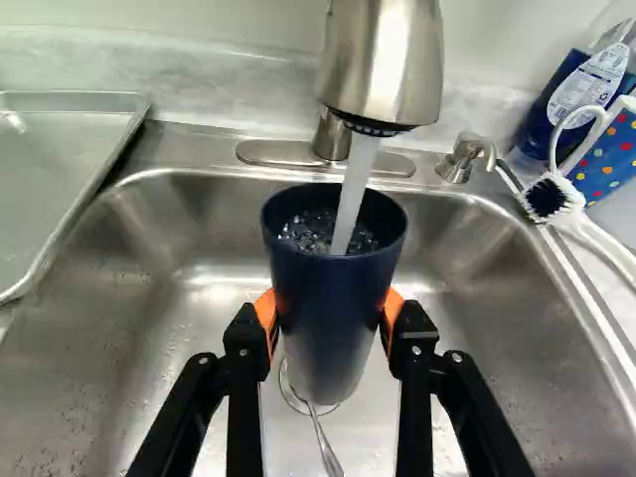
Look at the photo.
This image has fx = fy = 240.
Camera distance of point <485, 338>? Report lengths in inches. around 14.7 in
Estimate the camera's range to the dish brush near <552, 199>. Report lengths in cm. around 30.5 cm
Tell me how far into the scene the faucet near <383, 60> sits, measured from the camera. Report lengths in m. around 0.081 m
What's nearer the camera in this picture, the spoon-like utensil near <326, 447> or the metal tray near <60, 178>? the metal tray
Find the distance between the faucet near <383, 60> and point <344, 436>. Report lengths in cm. around 42.3 cm
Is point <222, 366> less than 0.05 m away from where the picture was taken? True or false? false
